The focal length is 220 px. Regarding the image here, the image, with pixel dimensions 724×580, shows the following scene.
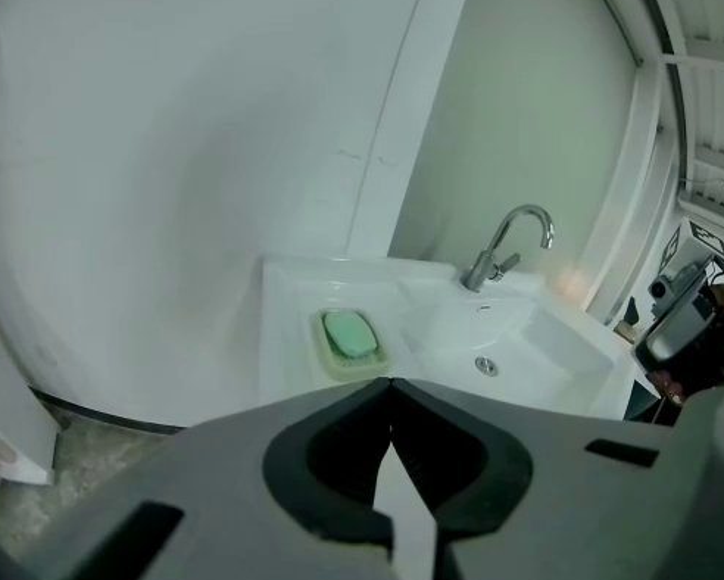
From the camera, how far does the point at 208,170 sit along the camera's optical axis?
0.313m

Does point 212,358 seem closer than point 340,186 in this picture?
No

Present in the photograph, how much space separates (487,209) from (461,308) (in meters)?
0.421

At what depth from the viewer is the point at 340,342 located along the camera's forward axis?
284mm

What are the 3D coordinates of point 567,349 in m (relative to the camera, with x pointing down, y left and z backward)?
(0.202, -0.632, -0.520)

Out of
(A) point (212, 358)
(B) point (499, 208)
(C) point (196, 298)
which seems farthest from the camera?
(B) point (499, 208)

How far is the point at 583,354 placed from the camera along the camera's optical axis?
0.475m

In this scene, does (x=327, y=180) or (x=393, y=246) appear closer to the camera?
(x=327, y=180)

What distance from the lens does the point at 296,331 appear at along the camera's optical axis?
0.298m

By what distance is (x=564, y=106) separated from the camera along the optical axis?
19.86 inches

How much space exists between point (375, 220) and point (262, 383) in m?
0.355

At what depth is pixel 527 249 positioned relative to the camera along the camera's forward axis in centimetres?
84.9

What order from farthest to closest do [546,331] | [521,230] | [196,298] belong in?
[521,230]
[546,331]
[196,298]

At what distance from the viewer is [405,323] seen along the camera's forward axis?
43.9cm

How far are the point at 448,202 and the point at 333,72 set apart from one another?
1.578ft

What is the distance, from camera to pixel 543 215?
362 millimetres

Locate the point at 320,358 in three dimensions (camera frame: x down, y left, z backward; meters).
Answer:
(0.086, 0.053, -0.275)

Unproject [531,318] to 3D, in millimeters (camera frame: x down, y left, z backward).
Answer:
(109, -576, -632)

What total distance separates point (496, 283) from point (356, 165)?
0.555m

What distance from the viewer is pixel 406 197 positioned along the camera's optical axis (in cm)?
58.3

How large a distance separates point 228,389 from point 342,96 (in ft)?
2.374

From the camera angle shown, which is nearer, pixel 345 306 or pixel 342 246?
pixel 345 306

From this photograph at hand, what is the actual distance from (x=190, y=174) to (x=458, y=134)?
65.7cm
